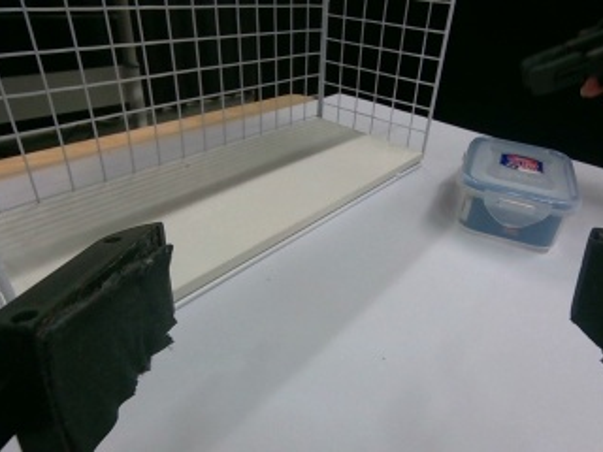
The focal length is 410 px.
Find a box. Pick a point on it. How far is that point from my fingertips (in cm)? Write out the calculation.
Where the fingertips would meet: pixel (368, 253), depth ≈ 11.4 cm
Box: pixel (519, 194), depth ≈ 31.8 cm
Forward = object depth - fingertip depth = 31.8 - 11.4 = 20.4 cm
Right of the fingertips ≈ 13.5 cm
Down from the fingertips ≈ -3.2 cm
Straight-line distance = √(forward² + right² + down²) = √(20.4² + 13.5² + (-3.2)²) = 24.7 cm
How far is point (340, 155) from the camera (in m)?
0.436
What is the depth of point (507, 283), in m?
0.300
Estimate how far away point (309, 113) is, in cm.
54.9
